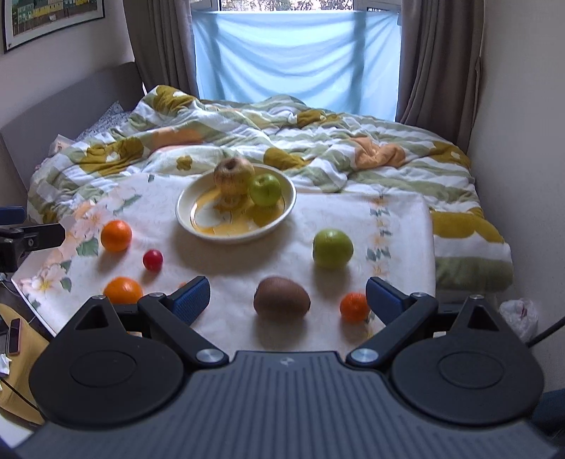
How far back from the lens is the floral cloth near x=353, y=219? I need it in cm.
42.1 centimetres
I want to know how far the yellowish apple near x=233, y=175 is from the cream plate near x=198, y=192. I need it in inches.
3.4 inches
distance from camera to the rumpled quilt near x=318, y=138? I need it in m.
1.054 metres
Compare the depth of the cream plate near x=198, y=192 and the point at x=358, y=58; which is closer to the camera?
The cream plate near x=198, y=192
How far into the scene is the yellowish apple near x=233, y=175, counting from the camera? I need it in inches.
16.7 inches
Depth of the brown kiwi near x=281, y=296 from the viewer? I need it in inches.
11.0 inches
